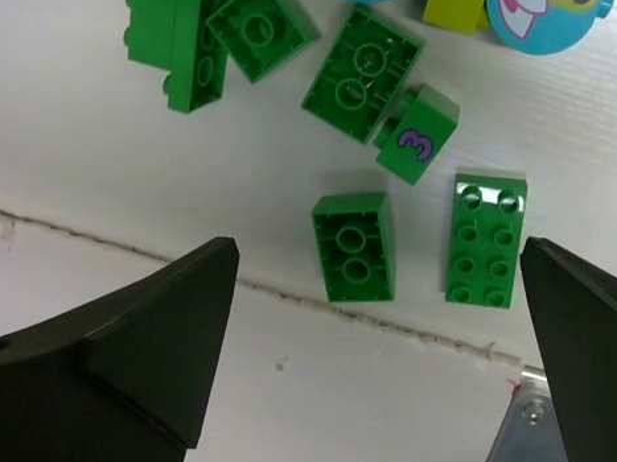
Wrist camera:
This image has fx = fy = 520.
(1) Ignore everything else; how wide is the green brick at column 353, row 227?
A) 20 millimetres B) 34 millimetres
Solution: B)
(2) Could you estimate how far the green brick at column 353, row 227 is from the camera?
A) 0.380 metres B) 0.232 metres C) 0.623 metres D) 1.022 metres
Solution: B)
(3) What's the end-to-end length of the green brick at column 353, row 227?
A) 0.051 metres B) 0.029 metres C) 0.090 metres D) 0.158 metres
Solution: A)
